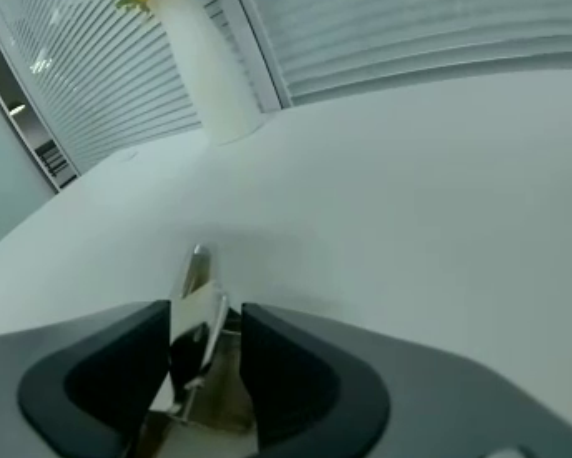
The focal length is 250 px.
**Question:** Tell me the distance between the camera and the spot at x=391, y=192. Give it in centimetres. Answer in a sentence.
**Answer:** In this image, the depth of the spot at x=391, y=192 is roughly 20.1 centimeters.

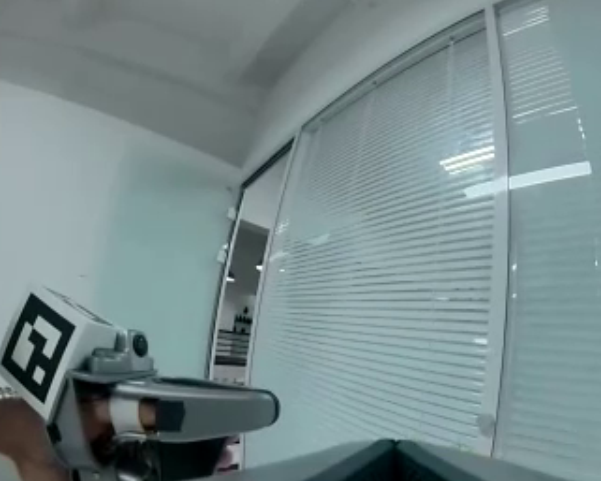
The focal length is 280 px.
**Question:** Tell me the distance between the camera and the spot at x=379, y=124. Give it in centimetres. Answer in a sentence.
**Answer:** In this image, the depth of the spot at x=379, y=124 is roughly 101.6 centimeters.

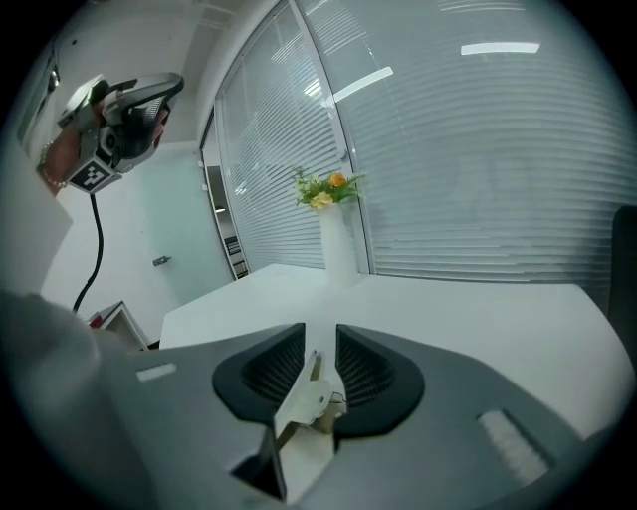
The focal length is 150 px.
**Question:** Tell me the distance between the camera and the spot at x=354, y=139. Give it in centimetres. Answer in a sentence.
**Answer:** In this image, the depth of the spot at x=354, y=139 is roughly 37.5 centimeters.

